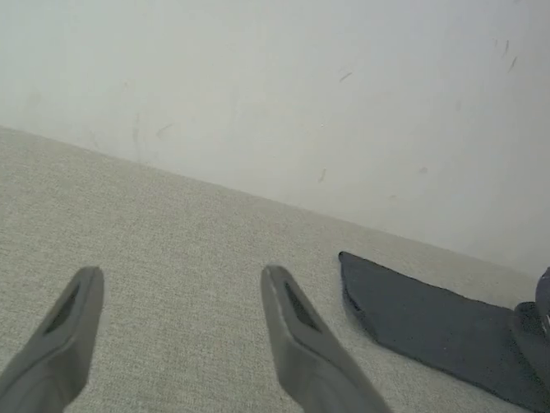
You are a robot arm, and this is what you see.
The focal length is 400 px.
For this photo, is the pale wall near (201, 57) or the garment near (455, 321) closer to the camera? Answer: The garment
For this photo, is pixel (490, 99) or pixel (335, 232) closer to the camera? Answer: Pixel (335, 232)
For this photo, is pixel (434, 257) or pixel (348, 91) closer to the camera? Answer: Pixel (434, 257)
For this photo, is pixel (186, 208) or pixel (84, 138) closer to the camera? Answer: Pixel (186, 208)
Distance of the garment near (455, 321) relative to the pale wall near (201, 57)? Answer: Approx. 381 millimetres
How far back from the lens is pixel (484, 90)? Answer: Approx. 547 millimetres
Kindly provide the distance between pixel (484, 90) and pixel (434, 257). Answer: Approx. 247 millimetres
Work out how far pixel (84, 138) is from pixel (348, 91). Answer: Approx. 350 millimetres
